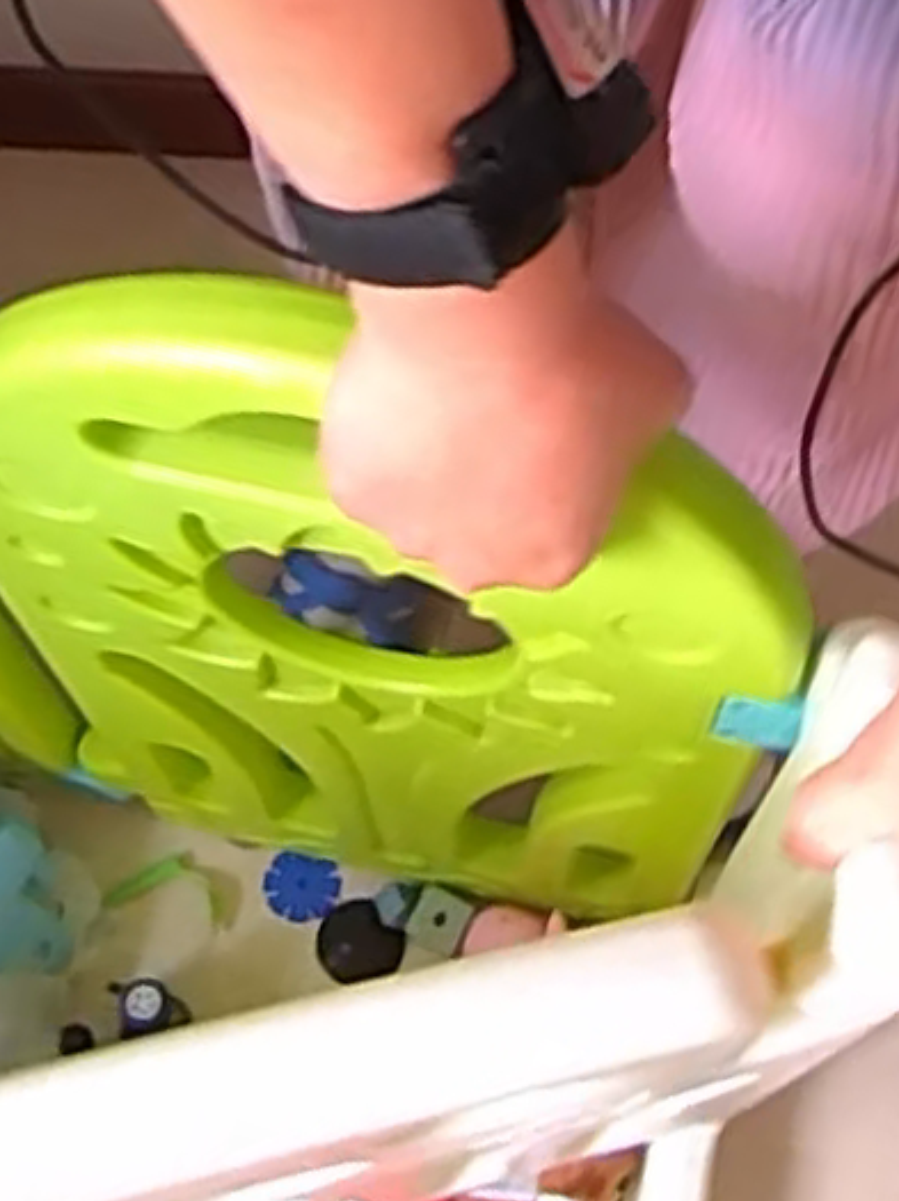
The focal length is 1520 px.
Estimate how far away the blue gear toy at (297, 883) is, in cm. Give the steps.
Edge pixels: (261, 887), (342, 887)
Real size ≈ 5.2 cm
Size in the image = 342 - 261 = 81 px
Depth = focal length × real size / size in the image = 1520 × 5.2 / 81 = 97.6 cm
